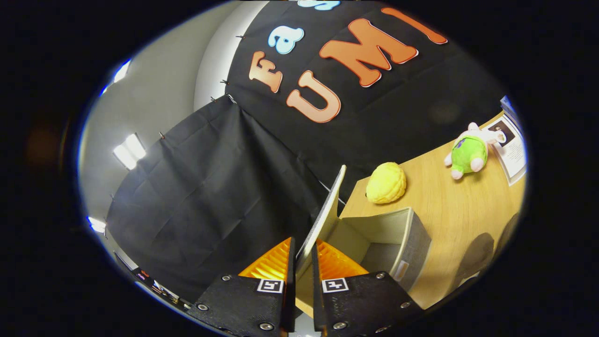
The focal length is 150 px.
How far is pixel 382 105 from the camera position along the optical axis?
1.740ft

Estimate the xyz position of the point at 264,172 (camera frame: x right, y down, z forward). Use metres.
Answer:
(-0.253, -0.016, 0.968)

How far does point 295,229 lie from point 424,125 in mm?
963

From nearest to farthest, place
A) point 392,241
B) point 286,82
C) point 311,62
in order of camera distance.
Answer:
point 392,241 → point 311,62 → point 286,82

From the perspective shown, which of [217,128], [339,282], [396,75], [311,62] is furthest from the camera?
[217,128]

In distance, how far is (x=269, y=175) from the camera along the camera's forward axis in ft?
3.221

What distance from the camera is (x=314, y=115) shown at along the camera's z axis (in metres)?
0.788

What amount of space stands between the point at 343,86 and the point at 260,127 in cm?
68.9

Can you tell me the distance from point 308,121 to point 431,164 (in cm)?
68.6

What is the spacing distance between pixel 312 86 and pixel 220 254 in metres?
1.216

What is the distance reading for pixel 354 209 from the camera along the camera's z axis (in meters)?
0.673

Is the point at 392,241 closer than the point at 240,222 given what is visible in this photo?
Yes

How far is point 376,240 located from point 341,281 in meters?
0.360

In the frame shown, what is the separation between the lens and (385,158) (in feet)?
2.341

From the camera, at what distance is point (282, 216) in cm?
91.8

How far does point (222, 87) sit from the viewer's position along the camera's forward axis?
1235 mm

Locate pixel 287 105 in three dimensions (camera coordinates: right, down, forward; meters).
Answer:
(-0.098, -0.480, 0.833)

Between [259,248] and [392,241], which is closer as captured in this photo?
[392,241]

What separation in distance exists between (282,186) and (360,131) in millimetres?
603

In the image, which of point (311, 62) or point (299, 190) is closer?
point (311, 62)

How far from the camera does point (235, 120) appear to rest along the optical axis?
1.028 meters

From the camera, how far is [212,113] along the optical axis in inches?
39.47

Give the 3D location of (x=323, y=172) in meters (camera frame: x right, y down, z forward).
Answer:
(0.135, -0.020, 1.017)
